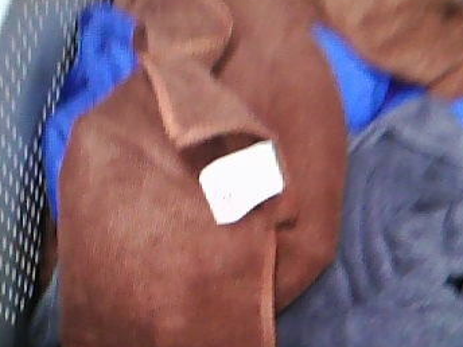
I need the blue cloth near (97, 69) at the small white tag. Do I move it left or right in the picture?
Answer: Right
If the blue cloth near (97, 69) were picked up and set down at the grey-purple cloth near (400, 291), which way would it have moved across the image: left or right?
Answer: Right
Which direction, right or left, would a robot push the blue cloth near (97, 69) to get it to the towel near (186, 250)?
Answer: Right
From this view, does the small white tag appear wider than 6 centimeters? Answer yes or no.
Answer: No
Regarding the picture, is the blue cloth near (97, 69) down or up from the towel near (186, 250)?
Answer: Up
